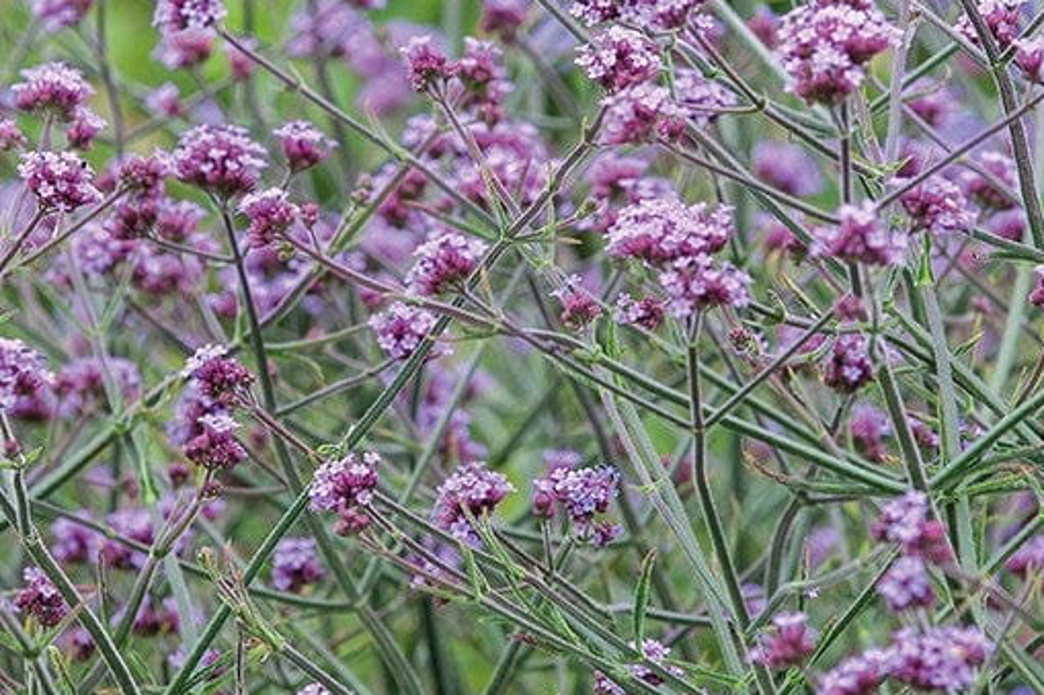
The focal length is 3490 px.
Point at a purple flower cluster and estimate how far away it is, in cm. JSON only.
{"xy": [905, 667], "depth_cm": 97.7}
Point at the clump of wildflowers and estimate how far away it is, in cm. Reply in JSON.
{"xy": [831, 39], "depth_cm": 104.9}
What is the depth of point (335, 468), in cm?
109.9
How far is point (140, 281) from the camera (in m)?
1.374
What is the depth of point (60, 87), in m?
1.230
